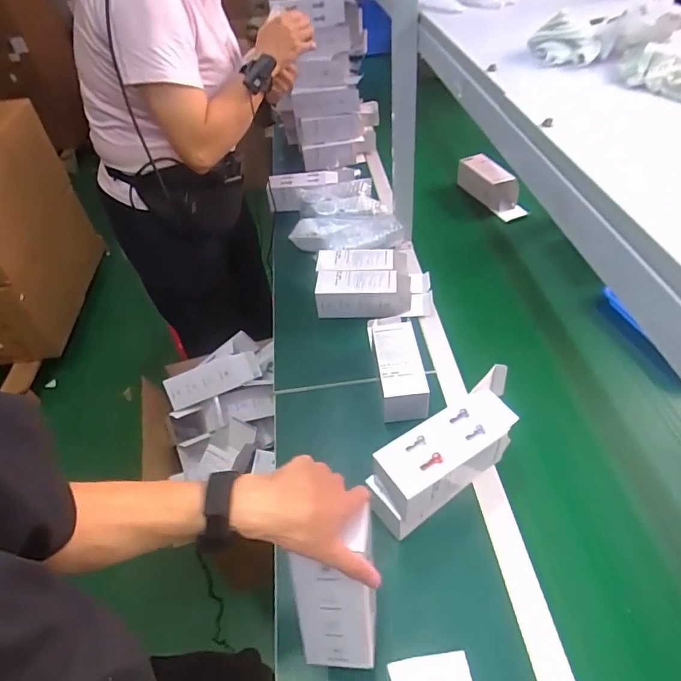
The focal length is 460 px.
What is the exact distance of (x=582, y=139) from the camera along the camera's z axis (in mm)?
604

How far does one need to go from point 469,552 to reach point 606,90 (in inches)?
24.11

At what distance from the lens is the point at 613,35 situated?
569 mm

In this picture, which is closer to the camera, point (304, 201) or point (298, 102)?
point (304, 201)

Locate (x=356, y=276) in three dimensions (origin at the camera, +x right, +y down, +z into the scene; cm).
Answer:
(3.3, -13.5, 96.3)

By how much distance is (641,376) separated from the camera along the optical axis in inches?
32.45

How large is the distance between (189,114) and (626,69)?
684 mm

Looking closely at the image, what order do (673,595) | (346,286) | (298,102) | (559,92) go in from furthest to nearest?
(298,102) > (346,286) > (673,595) > (559,92)

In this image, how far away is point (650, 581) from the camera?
0.695 meters

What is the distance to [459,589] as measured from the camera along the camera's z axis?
64.7 centimetres

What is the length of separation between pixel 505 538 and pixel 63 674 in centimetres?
57.5

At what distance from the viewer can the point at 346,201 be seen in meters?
1.185

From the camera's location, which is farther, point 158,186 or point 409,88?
point 409,88

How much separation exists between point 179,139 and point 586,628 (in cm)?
108.1

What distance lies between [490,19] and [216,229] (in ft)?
2.307

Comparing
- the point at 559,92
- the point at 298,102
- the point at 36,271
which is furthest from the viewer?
the point at 36,271

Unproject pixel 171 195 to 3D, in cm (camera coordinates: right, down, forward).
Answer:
(-36.1, -30.8, 98.1)

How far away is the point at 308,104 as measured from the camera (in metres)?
1.389

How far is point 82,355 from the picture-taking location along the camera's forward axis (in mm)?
2132

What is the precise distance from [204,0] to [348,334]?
69.6cm

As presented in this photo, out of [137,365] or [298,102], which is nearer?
[298,102]

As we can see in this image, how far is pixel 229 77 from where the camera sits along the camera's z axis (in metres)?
0.910

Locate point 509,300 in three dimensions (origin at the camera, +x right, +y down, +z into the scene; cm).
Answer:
(37.6, -8.8, 102.3)
